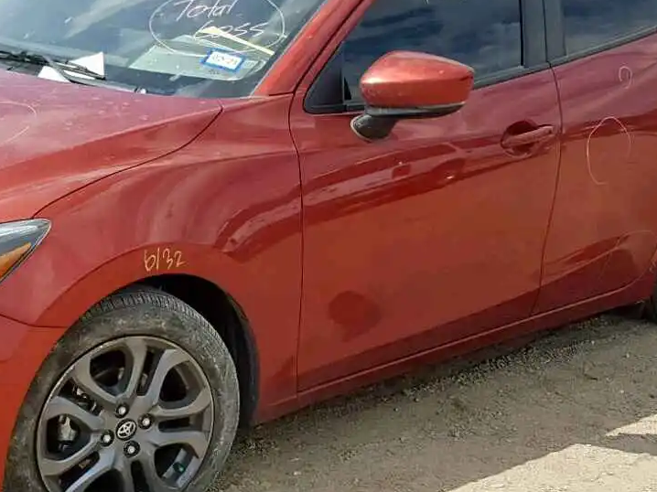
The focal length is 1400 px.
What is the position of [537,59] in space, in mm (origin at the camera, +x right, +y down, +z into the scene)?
(699, -626, 4755)

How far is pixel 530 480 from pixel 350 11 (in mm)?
1506

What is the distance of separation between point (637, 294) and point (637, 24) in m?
1.03

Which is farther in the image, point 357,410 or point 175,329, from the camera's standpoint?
point 357,410

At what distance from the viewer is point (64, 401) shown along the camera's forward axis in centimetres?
349

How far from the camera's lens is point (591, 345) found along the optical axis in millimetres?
5541

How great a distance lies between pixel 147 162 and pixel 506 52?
5.03 ft

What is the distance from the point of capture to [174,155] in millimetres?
3703

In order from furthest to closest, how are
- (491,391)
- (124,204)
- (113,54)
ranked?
1. (491,391)
2. (113,54)
3. (124,204)

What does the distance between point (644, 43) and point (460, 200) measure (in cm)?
123

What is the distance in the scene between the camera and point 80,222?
3431 mm

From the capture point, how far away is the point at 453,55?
4471 millimetres

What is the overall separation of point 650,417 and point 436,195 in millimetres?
1175

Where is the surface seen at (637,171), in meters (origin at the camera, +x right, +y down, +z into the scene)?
(1.11, -0.27, 5.14)

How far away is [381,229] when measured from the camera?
165 inches

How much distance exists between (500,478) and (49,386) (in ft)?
4.99

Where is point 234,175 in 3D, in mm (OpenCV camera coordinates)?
(-255, -193, 3784)

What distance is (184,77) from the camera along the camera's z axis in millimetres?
4036

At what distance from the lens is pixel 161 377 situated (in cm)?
367

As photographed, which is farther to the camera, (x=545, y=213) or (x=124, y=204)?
(x=545, y=213)

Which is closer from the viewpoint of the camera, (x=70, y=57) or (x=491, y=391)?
(x=70, y=57)

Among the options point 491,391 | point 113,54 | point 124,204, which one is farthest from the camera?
point 491,391

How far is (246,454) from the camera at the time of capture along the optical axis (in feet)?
14.1
